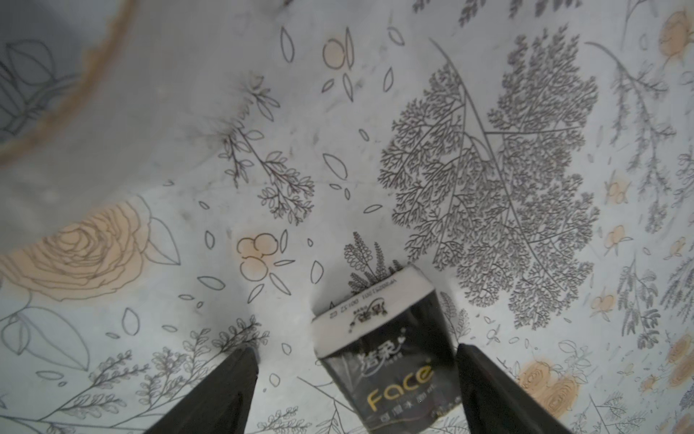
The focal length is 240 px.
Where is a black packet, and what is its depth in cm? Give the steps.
Pixel: (390, 357)
Edges: (340, 389), (447, 330)
Apparent size = sqrt((447 - 340)^2 + (389 - 330)^2) = 122 px
Real size ≈ 4.4 cm
Distance = focal length * real size / apparent size = 240 * 4.4 / 122 = 8.7 cm
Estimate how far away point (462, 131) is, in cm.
9.7
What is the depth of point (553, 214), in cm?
12.3
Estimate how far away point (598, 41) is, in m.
0.104
